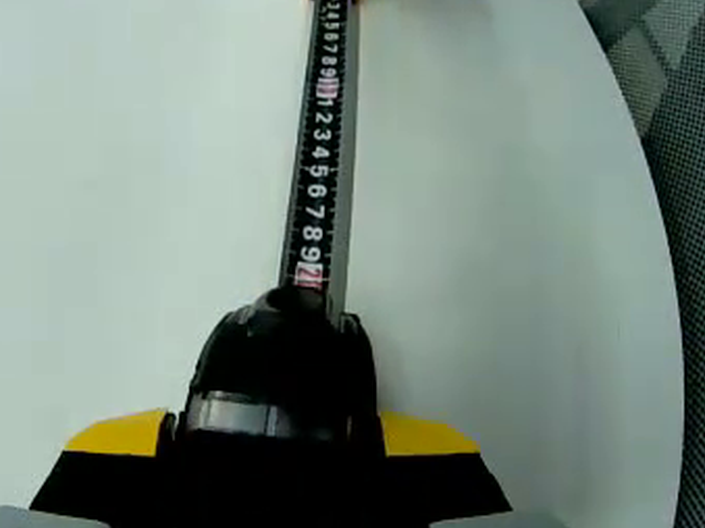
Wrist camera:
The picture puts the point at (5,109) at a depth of 21.1 cm.
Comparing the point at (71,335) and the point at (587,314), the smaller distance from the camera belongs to the point at (71,335).
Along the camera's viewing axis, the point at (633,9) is 24.8 cm out.
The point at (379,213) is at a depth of 20.4 cm.
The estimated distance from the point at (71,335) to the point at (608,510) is 26.7 cm.
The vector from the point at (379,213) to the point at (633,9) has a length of 27.3 cm.
